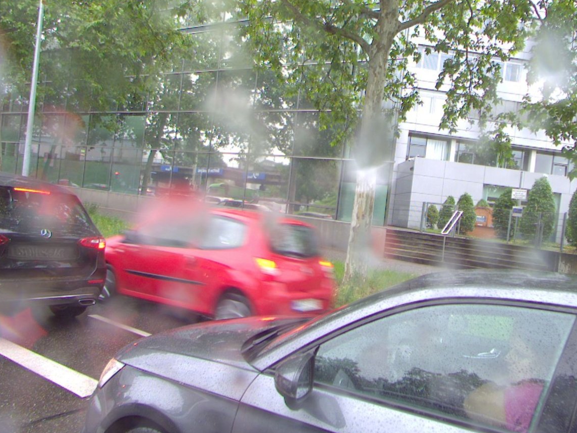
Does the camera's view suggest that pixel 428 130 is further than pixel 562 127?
Yes

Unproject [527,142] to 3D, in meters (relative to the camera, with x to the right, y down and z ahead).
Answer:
(21.28, -6.32, 42.76)

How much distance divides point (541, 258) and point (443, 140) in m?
29.5

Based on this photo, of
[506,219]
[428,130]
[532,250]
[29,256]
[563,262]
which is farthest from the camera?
[428,130]

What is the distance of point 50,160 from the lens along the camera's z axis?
167 feet

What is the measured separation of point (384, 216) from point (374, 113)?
10.0 m

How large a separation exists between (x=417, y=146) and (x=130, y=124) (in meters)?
24.3

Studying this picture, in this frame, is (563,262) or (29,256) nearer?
(29,256)

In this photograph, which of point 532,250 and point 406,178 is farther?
point 406,178

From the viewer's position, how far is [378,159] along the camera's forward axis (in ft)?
31.6

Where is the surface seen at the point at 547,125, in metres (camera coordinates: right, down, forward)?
(4.38, -1.48, 8.09)

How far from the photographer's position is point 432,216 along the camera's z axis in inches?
1363

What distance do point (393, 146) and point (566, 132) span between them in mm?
10799

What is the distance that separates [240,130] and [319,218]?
1513cm

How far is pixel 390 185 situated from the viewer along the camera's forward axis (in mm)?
19149

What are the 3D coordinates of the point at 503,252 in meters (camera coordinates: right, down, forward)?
(7.83, 1.26, 17.49)

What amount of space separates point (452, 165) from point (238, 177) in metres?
19.8

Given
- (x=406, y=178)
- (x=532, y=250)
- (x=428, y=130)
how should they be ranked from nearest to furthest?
(x=532, y=250) < (x=406, y=178) < (x=428, y=130)

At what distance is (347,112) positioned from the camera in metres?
12.0

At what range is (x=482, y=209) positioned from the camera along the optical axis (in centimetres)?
3169

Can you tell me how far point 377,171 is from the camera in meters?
9.85

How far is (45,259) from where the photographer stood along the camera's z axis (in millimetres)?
5078

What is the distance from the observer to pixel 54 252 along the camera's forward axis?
5.15 metres
